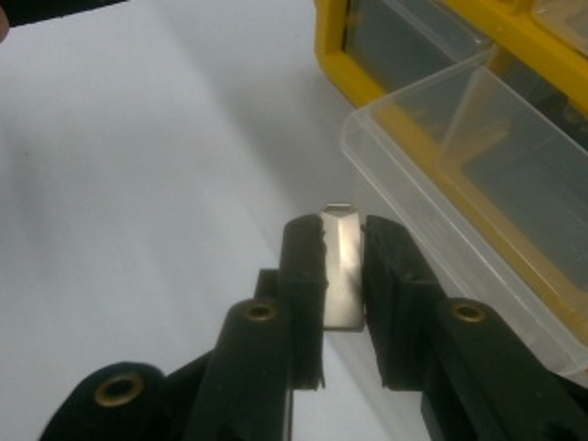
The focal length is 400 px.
The drawer at (508, 228) has a depth from the camera of 22.7 centimeters.
Relative to the camera, point (226, 96) sits at a depth of 30.9 centimeters.
The nearer to the camera, of point (118, 109) and point (353, 307), is point (353, 307).
A straight line from the drawer at (508, 228) to point (372, 127) would be 12.4 centimeters long.
Looking through the camera, point (353, 346) is about 21.4 centimeters away.
